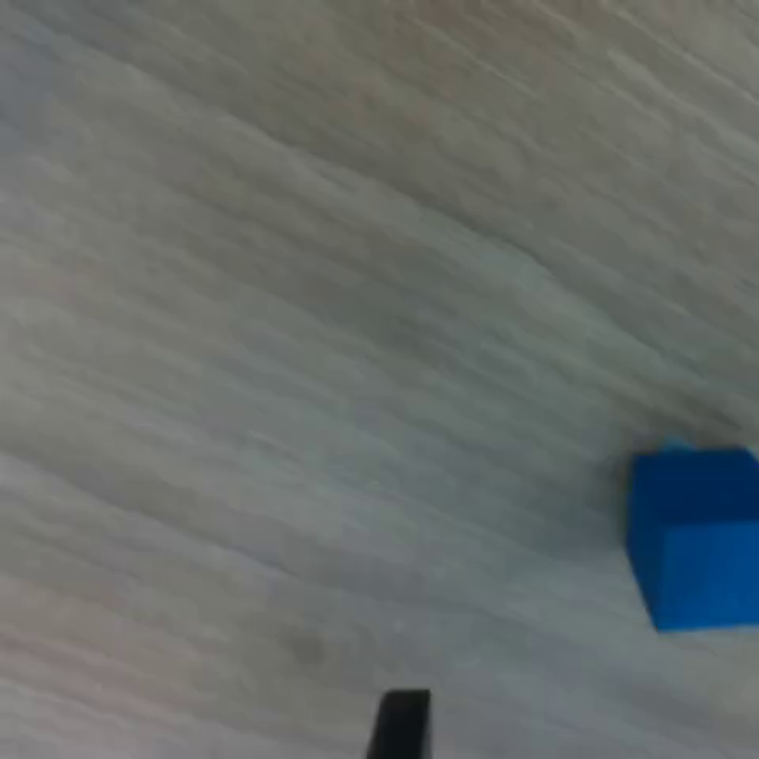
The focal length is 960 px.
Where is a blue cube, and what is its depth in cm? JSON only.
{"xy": [712, 525], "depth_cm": 17.9}
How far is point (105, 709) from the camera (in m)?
0.218
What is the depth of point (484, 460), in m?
0.197
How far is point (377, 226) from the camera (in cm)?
17.2
